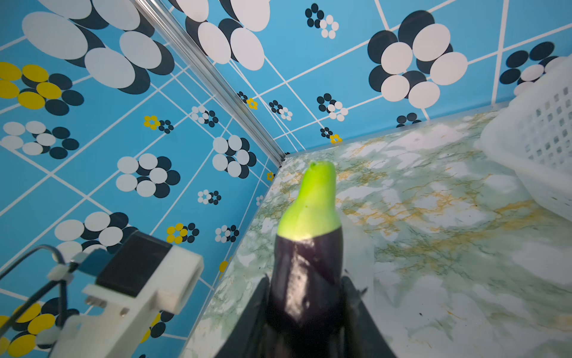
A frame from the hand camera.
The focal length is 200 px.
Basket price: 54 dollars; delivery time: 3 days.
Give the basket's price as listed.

54 dollars

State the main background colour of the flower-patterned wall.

bright blue

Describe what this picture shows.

A gripper holds a dark purple eggplant with a green top over a marble-patterned surface, with a white perforated basket to the right and a blue flower-patterned wall behind.

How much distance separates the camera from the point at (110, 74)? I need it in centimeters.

41.1 cm

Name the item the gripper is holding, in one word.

eggplant

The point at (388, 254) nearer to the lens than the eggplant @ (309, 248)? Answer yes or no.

no

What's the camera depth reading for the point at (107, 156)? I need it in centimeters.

40.2 cm

